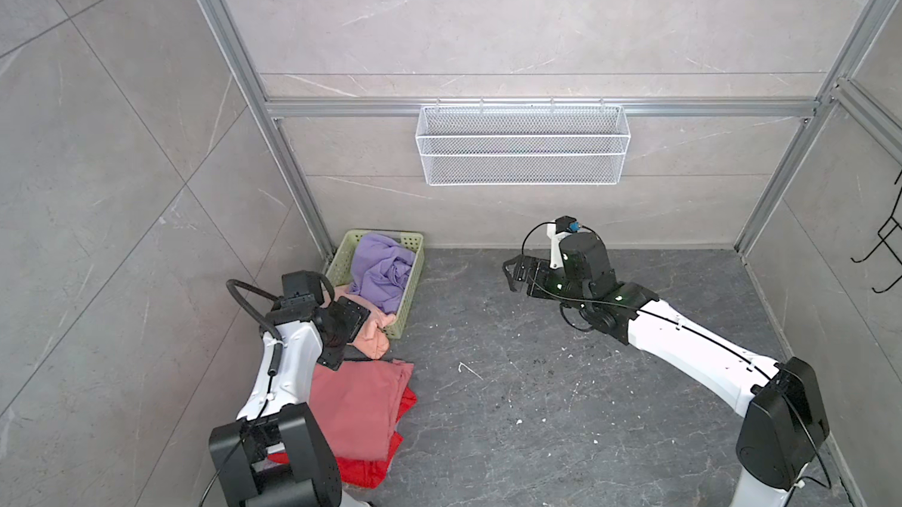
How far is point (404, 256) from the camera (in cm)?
108.1
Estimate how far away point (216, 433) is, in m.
0.437
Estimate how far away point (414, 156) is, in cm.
88.0
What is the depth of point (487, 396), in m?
0.949
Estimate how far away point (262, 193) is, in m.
0.968
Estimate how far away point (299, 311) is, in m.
0.624
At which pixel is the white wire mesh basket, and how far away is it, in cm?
(459, 150), 95.3 cm
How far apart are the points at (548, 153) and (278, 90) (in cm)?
58.7
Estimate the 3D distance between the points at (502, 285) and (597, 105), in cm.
49.1
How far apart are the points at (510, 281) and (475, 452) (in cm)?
36.5
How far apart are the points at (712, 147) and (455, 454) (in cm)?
89.3
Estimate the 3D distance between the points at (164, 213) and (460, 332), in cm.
60.4
